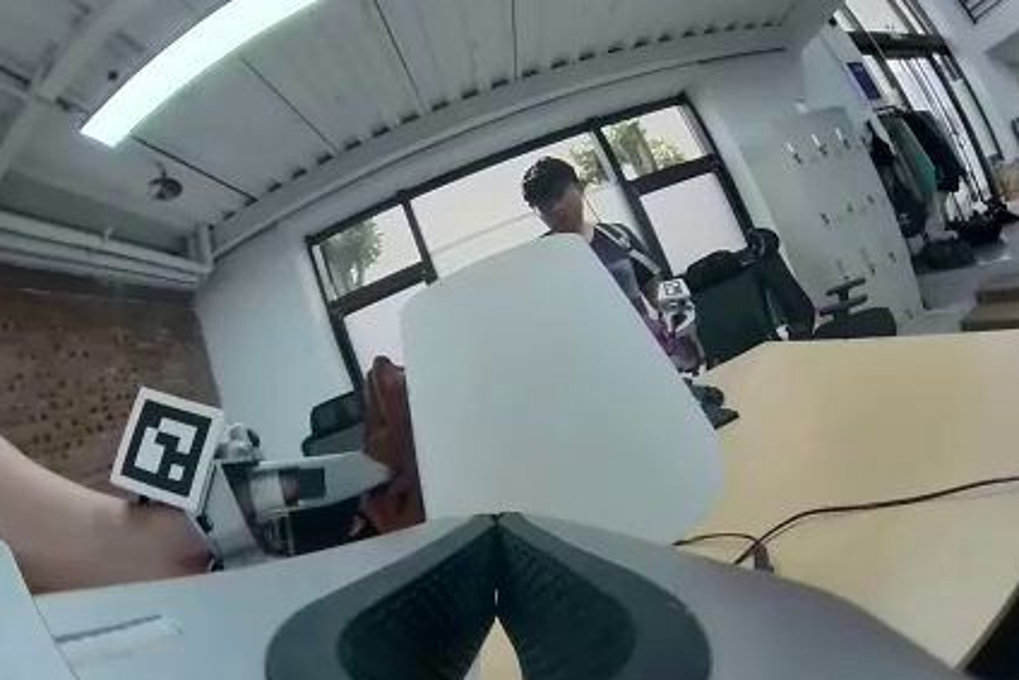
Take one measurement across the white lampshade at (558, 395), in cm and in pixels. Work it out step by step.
True size ≈ 15.0 cm
Opposite edges: (411, 416), (680, 379)
Apparent size = √((680 − 411)² + (416 − 379)²) = 272 px
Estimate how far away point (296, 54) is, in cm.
144.8
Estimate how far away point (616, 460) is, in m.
0.156
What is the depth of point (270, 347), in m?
2.554
